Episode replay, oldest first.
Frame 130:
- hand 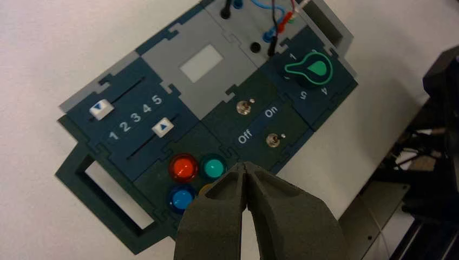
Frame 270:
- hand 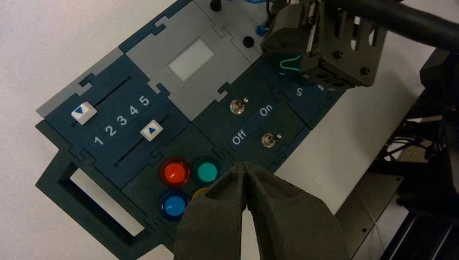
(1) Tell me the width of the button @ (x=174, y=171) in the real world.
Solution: ~1.3 inches.
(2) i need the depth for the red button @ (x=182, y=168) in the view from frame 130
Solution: ~10.0 inches.
